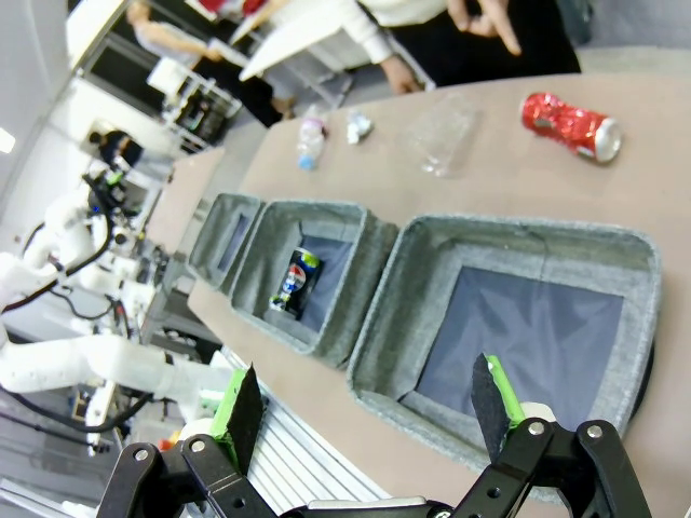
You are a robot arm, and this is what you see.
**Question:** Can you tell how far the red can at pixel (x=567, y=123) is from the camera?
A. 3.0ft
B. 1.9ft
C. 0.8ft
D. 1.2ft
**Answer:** D

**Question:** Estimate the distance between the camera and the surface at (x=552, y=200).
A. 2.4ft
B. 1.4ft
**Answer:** B

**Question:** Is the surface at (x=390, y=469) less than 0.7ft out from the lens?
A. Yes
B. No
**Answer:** B

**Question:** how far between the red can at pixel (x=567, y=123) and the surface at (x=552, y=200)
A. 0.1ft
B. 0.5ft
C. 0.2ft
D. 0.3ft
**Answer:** D

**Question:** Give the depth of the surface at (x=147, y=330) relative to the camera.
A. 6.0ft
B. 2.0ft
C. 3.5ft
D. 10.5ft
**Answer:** A

